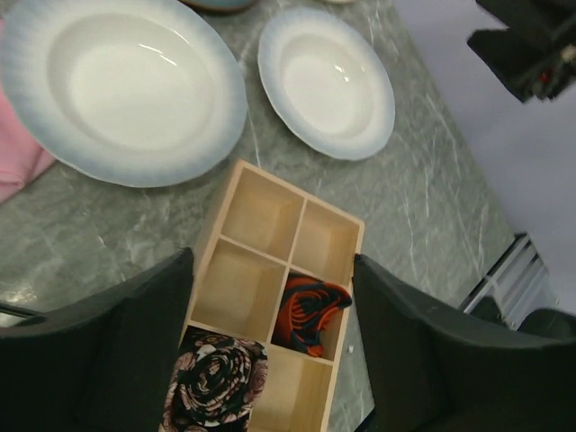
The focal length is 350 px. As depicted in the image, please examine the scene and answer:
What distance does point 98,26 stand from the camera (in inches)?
12.94

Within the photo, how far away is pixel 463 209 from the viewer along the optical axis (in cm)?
58.5

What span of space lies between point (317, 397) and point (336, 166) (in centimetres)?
27.5

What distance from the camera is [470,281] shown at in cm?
55.0

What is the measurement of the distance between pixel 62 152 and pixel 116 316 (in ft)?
0.805

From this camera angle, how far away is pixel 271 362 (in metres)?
0.357

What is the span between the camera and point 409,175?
537 millimetres

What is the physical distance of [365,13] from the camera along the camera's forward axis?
22.73 inches

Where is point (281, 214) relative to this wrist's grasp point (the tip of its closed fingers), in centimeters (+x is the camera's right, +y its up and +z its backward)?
(0.0, 2.2, -24.8)

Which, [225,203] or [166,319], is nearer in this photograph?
[166,319]

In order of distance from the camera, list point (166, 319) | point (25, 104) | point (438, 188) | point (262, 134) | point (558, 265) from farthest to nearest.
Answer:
point (558, 265)
point (438, 188)
point (262, 134)
point (25, 104)
point (166, 319)

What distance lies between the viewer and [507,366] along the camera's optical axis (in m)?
0.046

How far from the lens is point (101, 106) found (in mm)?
322

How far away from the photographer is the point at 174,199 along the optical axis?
1.152 feet

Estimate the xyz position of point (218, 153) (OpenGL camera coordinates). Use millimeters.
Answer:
(-66, 62, -339)

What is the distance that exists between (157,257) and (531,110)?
1.984 feet

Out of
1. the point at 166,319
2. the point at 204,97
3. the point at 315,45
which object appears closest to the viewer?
the point at 166,319

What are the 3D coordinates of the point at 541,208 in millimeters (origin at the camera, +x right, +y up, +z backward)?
(454, 18, -621)

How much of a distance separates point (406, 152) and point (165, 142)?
366 mm

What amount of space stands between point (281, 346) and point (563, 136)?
1.831 feet

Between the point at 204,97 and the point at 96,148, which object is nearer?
the point at 96,148

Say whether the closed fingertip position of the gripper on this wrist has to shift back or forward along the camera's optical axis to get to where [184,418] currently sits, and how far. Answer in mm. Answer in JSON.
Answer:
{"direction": "forward", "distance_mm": 105}

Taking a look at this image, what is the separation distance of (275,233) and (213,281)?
0.086m

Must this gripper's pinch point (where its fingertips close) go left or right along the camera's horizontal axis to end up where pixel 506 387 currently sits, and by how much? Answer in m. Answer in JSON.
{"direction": "right", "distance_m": 0.038}

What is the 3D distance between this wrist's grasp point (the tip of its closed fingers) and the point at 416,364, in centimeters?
8.1

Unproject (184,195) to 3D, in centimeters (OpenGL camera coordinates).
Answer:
(-10.4, 2.3, -35.7)
